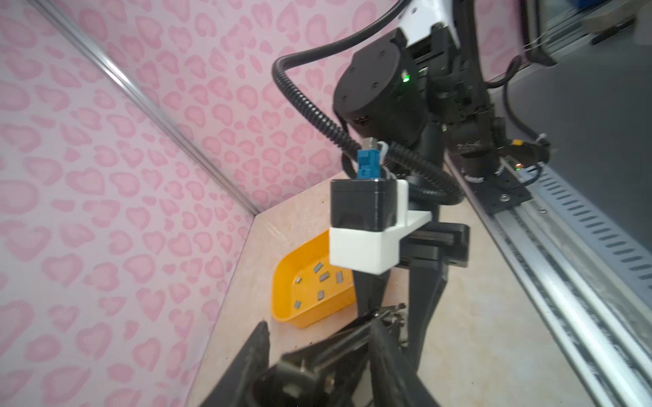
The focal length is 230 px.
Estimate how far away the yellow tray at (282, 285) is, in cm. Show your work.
Real size: about 17.3 cm
Edge pixels: (288, 253), (325, 317)
Apparent size = sqrt((325 - 288)^2 + (317 - 253)^2) = 74 px
Depth = focal length * real size / apparent size = 230 * 17.3 / 74 = 53.8 cm
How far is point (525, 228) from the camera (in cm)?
37.0
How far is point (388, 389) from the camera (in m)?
0.067
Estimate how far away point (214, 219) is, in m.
0.836
